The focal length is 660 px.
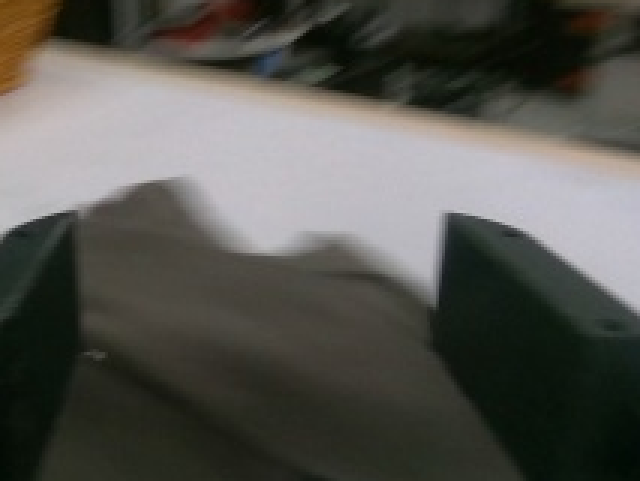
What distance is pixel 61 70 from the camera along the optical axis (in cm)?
50.3

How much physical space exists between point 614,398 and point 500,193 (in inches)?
11.23

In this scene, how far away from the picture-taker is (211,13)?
8.994 ft

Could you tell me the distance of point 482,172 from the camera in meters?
0.37

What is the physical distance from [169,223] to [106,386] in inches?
4.11

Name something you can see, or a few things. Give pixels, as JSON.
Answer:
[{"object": "cloth", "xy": [253, 302]}]

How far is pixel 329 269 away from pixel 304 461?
0.10 metres

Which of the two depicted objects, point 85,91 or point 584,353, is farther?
point 85,91

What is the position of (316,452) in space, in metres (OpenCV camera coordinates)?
(-0.002, 0.058, 0.182)

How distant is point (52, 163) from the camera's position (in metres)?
0.35

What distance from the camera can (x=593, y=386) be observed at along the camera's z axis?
0.08 meters

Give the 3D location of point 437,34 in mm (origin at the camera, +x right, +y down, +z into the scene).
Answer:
(463, -845, 2782)

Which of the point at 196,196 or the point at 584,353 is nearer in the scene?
the point at 584,353

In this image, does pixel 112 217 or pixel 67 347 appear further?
pixel 112 217

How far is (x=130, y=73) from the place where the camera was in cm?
50.5

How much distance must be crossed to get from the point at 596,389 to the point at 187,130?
0.36 meters

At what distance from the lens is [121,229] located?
10.91 inches

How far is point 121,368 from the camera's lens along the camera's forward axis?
0.657 ft
